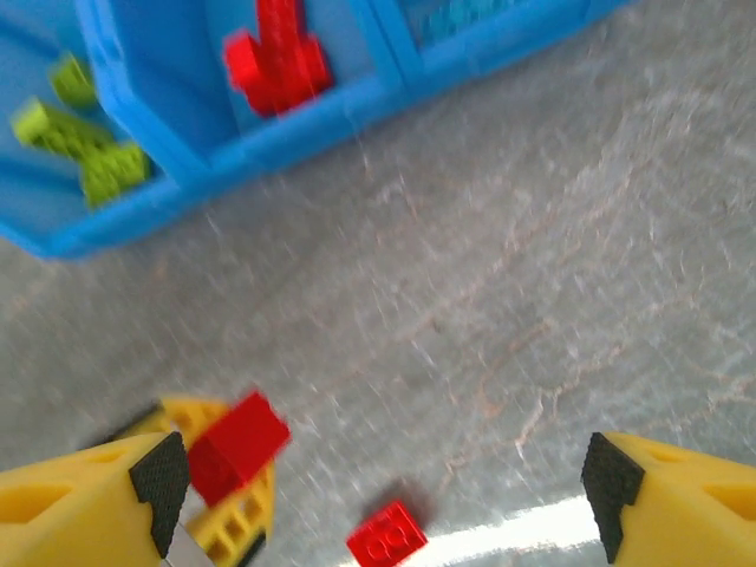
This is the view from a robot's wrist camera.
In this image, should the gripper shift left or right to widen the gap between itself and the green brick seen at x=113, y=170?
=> Right.
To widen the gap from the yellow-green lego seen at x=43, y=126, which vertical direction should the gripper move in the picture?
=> Down.
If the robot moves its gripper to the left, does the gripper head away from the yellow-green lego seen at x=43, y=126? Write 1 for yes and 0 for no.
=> 0
